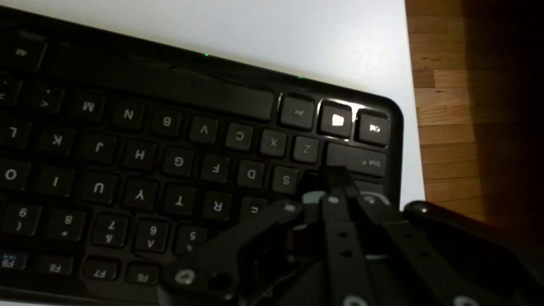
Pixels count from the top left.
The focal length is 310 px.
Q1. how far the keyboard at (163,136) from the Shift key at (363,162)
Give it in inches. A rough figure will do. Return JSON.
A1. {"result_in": 4}

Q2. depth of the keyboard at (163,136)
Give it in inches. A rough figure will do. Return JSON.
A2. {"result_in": 6}

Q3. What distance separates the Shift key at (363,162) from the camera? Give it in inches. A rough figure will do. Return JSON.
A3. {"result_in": 7}

